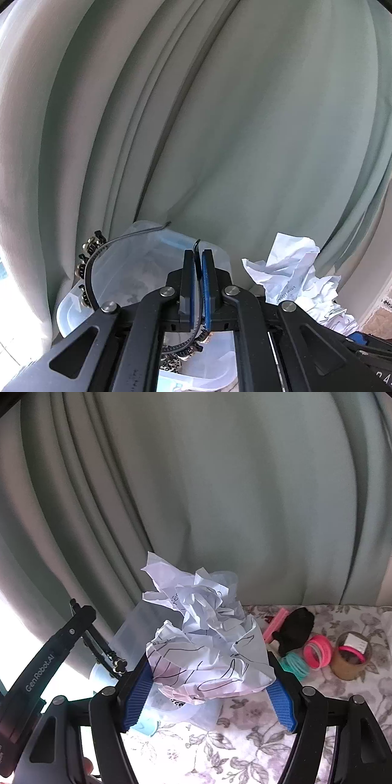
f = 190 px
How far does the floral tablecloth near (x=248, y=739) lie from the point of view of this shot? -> 0.231 metres
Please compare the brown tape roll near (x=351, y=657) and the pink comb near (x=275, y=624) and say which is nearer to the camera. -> the brown tape roll
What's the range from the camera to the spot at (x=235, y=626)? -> 0.109 metres
